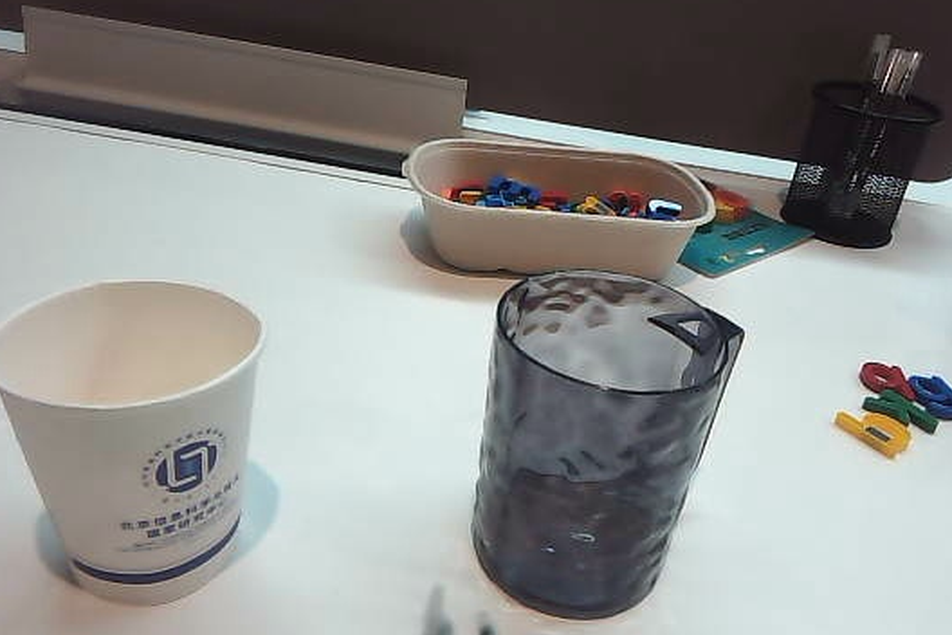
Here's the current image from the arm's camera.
To back away from the white paper cup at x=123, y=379, should the gripper move toward the right or left side of the image? right
Looking at the front of a transparency of this image, is the dark tumbler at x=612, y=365 on the left or right of the white paper cup? right
